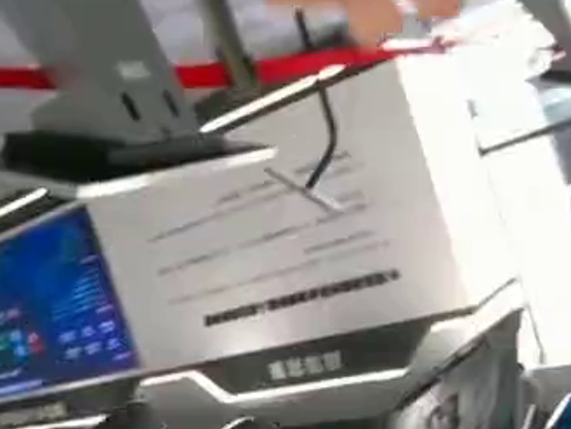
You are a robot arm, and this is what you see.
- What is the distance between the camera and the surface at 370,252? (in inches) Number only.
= 224.0
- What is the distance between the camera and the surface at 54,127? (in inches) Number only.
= 46.6
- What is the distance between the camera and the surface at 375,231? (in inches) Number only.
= 222.7
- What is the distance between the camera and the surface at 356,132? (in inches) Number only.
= 221.6
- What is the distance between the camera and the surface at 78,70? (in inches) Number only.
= 45.3
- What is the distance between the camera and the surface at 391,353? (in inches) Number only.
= 223.8
